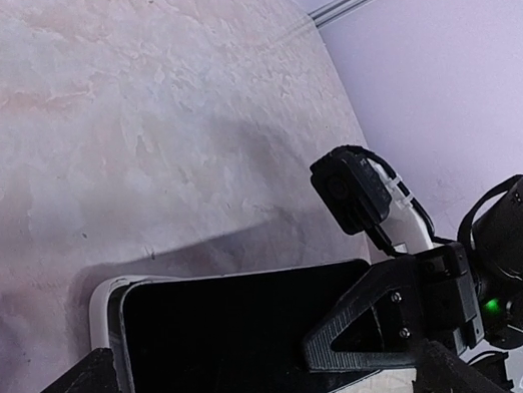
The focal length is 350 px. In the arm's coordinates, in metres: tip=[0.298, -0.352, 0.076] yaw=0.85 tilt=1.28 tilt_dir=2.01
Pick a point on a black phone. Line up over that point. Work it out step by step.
Black phone: pixel (214, 359)
Going straight down, the gripper lands at: (155, 375)
Offset right in the picture: about 0.022 m
Offset up in the picture: about 0.010 m
Picture right, in the arm's axes = (cos(yaw), sin(yaw)) = (cos(0.85), sin(0.85)) = (0.660, 0.751)
Picture up, in the arm's axes = (-sin(yaw), cos(yaw)) = (-0.751, 0.660)
Move = offset right * picture right + offset up * picture up = 0.022 * (0.660, 0.751) + 0.010 * (-0.751, 0.660) = (0.007, 0.023) m
Target = tip + move = (0.298, -0.352) + (0.007, 0.023) = (0.305, -0.329) m
Distance to move = sqrt(0.007^2 + 0.023^2) = 0.024 m
Lined up before the move (within 0.02 m)? 0.024 >= 0.02, so no
